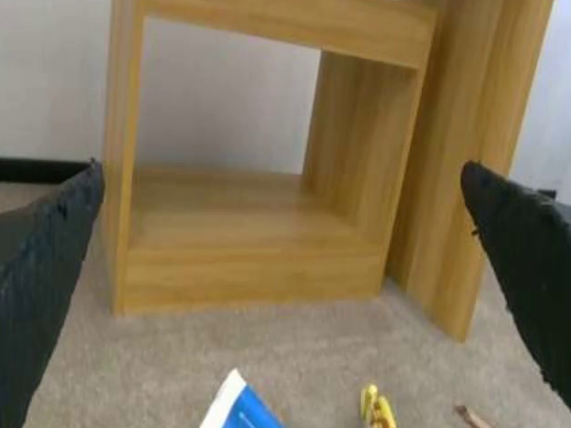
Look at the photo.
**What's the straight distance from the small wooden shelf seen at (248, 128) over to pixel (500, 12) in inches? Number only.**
27.9

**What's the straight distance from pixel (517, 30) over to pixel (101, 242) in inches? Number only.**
35.5

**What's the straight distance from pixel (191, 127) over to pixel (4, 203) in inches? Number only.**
19.8

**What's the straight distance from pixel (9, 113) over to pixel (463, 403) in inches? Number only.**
43.9

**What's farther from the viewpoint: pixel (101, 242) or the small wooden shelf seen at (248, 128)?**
small wooden shelf seen at (248, 128)

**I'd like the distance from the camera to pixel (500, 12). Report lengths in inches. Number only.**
34.4

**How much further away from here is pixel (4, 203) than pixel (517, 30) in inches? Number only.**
5.8

